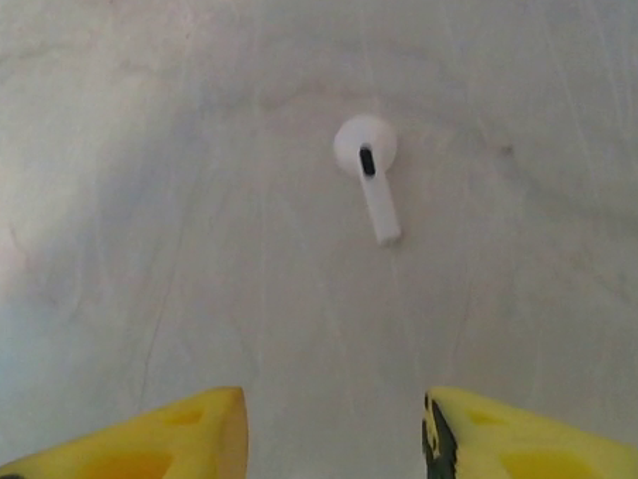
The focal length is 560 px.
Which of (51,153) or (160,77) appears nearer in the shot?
(160,77)

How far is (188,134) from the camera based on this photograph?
0.596 ft

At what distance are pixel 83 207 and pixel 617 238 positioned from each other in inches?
6.78

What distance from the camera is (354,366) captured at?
0.138 metres

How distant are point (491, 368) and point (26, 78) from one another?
22.5 centimetres

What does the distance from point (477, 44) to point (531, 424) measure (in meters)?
0.096

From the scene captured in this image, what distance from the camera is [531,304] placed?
4.72 inches

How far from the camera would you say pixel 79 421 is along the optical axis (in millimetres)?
183

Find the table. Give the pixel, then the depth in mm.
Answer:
(614, 36), 120 mm

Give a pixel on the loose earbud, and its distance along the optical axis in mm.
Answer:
[367,166], 132 mm

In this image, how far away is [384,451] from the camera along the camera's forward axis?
13.1 centimetres

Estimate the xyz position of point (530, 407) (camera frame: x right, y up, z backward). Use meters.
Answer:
(0.044, -0.035, -0.117)

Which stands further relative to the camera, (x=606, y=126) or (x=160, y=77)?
(x=160, y=77)

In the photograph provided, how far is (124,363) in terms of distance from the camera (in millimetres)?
177

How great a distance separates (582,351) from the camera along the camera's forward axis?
4.47 inches

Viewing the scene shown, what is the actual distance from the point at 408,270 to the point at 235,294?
0.053m

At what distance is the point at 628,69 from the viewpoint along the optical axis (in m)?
0.117

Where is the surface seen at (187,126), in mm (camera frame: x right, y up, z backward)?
(-44, 38, -183)
